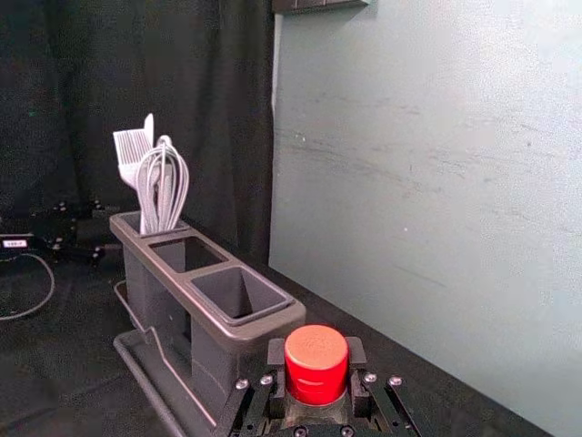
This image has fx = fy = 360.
> Measure the point at (414, 235) to the cap at (317, 358), straight line. Roughly is fine.
26 inches
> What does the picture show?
A gripper holds something with a round red top near a dark utensil caddy that has a whisk and other light-coloured utensils in it, beside a pale wall and a black curtain.
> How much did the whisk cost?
Can't tell from the photo.
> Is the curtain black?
Yes, the curtain is black.
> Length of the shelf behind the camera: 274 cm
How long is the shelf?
274 cm
> please estimate depth for the point at (125, 30)
Roughly is fine.
30 inches
